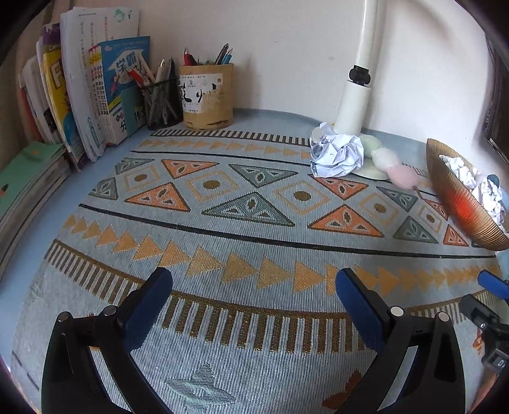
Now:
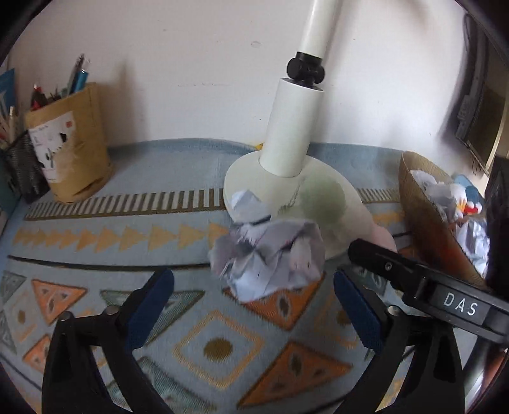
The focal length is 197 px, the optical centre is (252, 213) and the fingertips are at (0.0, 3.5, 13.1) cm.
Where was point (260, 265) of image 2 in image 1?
[333, 148]
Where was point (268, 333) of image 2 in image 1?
[332, 197]
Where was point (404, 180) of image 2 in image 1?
[430, 157]
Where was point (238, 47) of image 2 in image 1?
[320, 59]
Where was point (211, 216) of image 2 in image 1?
[303, 148]
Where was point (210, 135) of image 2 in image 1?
[302, 113]
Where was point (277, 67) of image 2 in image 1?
[344, 75]
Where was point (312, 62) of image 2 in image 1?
[363, 71]
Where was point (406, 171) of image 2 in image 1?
[431, 151]
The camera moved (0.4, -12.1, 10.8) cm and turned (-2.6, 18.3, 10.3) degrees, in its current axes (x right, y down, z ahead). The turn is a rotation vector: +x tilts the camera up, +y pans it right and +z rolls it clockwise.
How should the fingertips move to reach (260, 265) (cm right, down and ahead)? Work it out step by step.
Match in image 1: (333, 148)
Lens distortion: too large to triangulate
Estimated depth: about 10.4 cm
Right of the camera = (x - centre x) * depth / focal length = (260 - 252) * 10.4 / 197 = 0.4 cm
Down from the camera = (y - centre y) * depth / focal length = (265 - 213) * 10.4 / 197 = 2.7 cm
From the fingertips = (right, down, depth) - fingertips = (0.4, 2.7, 10.4) - (0.0, 3.5, 13.1) = (0.4, -0.8, -2.7) cm
Between the fingers? maybe
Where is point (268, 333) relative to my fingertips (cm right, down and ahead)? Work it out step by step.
Match in image 1: (332, 197)
Lens distortion: too large to triangulate
Estimated depth: about 11.7 cm
Right of the camera: about 1.1 cm
Down from the camera: about 8.3 cm
From the fingertips = (right, down, depth) - fingertips = (1.1, 8.3, 11.7) - (0.0, 3.5, 13.1) = (1.1, 4.8, -1.4) cm
Between the fingers? no
